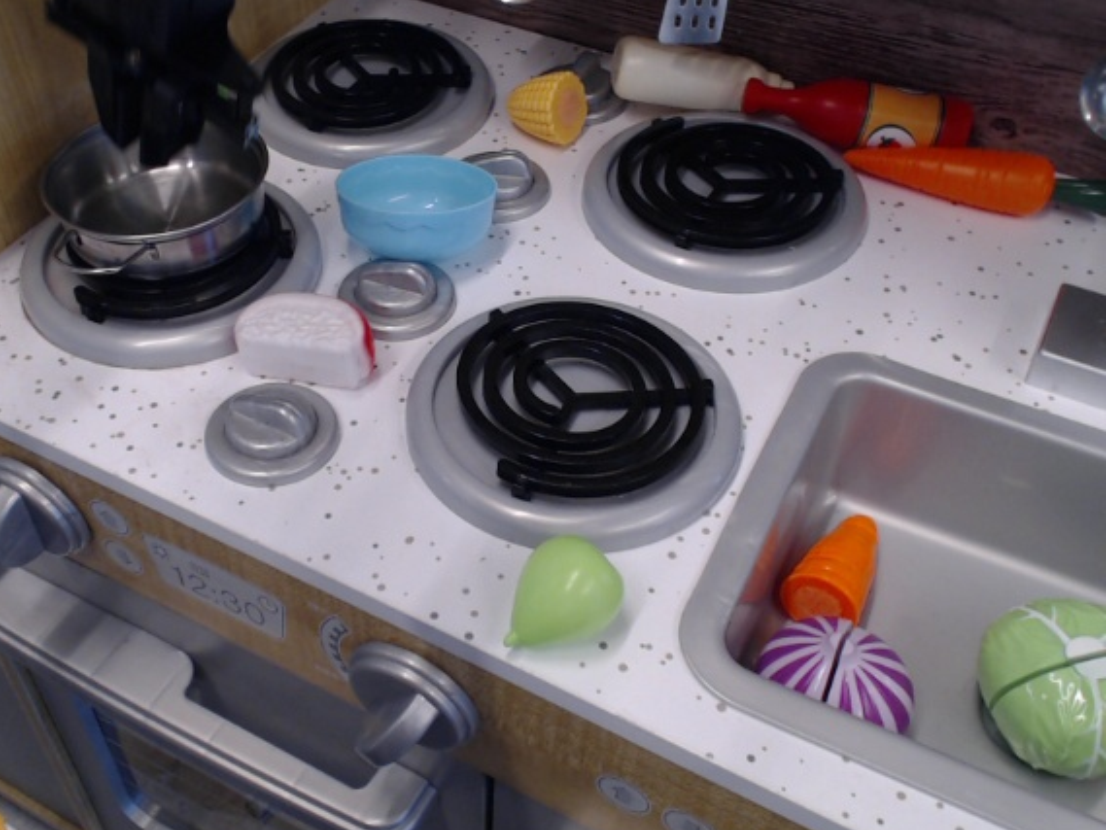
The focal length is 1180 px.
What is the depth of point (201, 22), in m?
0.468
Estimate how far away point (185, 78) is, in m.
0.471
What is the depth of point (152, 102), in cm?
47.6
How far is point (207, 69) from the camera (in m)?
0.462
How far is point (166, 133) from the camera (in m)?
0.485
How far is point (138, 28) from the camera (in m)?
0.454
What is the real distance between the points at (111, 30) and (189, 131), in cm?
6.2
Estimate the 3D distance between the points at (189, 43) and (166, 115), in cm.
3.0
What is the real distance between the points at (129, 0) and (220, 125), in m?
0.058
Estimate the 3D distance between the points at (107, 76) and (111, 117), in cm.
2.3
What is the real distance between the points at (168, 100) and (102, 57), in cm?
3.3
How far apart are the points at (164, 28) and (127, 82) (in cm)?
5.3
